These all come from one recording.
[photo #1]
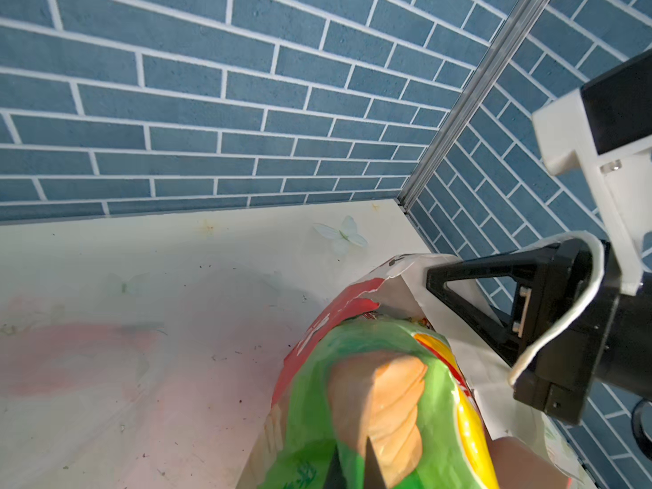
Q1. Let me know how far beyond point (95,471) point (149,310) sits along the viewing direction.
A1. approximately 0.113 metres

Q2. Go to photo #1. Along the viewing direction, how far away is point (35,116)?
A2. approximately 0.366 metres

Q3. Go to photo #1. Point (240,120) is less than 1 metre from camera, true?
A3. yes

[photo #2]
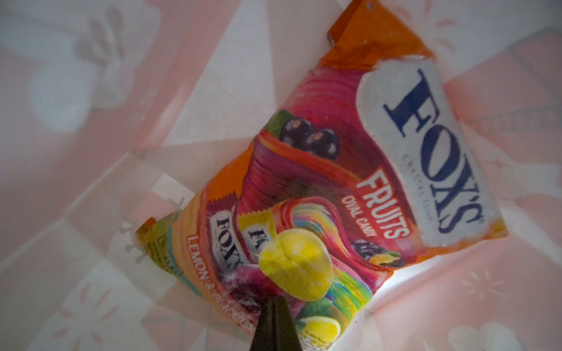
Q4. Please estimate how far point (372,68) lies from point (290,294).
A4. approximately 0.101 metres

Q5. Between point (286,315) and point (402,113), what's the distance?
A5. approximately 0.086 metres

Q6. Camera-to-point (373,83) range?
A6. approximately 0.075 metres

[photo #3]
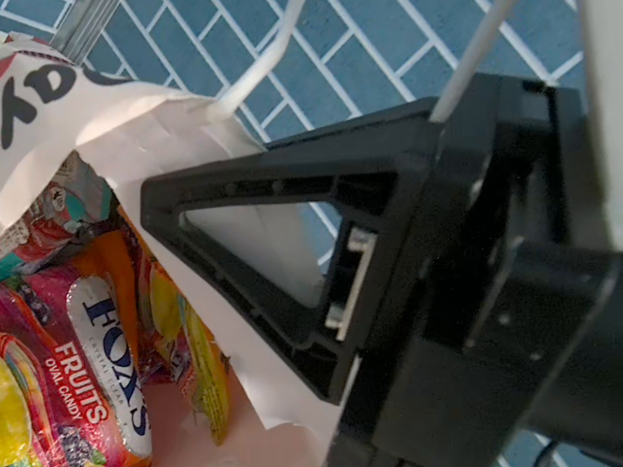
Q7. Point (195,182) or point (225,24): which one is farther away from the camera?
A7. point (225,24)

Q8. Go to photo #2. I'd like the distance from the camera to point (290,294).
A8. approximately 0.101 metres

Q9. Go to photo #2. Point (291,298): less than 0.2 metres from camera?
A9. yes

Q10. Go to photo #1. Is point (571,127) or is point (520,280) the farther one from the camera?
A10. point (520,280)

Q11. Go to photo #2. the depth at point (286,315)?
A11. approximately 0.079 metres

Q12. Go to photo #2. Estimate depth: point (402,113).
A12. approximately 0.074 metres

